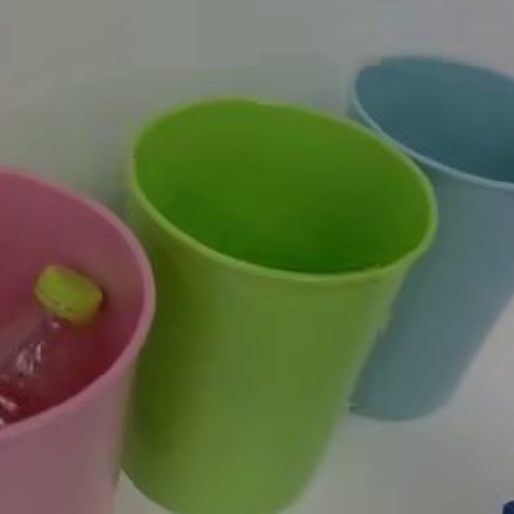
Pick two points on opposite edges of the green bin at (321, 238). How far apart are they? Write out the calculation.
Actual size ~ 25.4 cm
Edges: (276, 510), (284, 104)
Size in pixels = sqrt((284 - 276)**2 + (510 - 104)**2) = 406 px
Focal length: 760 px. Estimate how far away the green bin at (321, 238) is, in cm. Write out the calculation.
Depth = focal length * actual size / size in pixels = 760 * 25.4 / 406 = 47.5 cm
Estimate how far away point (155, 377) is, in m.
0.414
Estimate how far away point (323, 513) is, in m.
0.497
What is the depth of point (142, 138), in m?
0.398
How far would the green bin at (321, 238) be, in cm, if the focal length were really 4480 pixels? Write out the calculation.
Depth = focal length * actual size / size in pixels = 4480 * 25.4 / 406 = 280.3 cm
